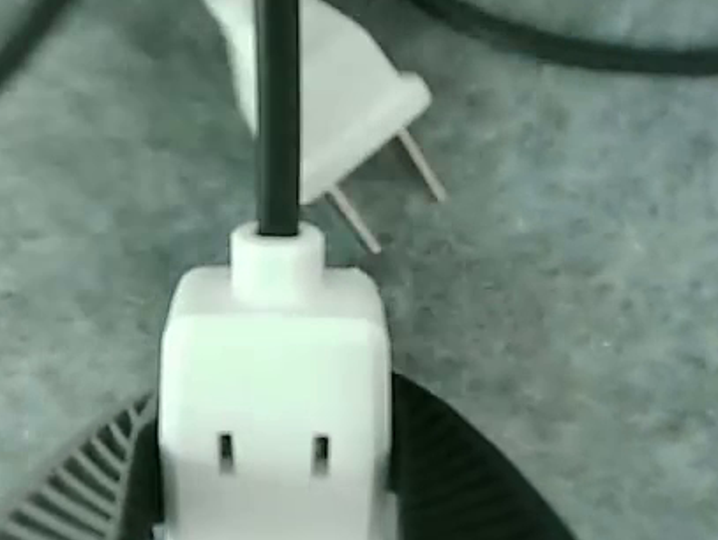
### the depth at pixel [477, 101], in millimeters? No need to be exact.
120mm

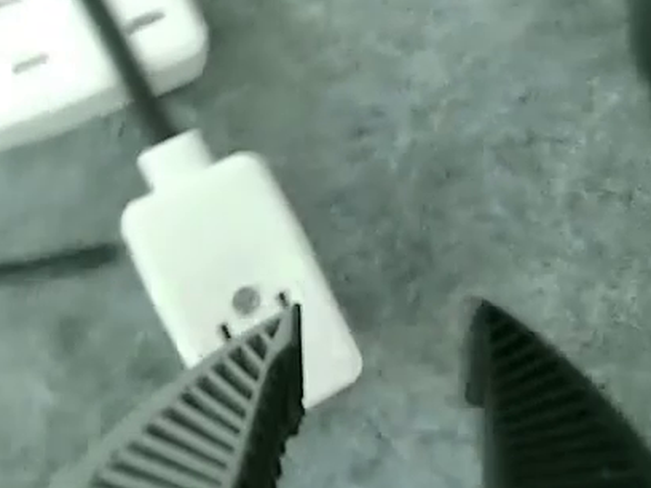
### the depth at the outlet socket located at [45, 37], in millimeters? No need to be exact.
138mm

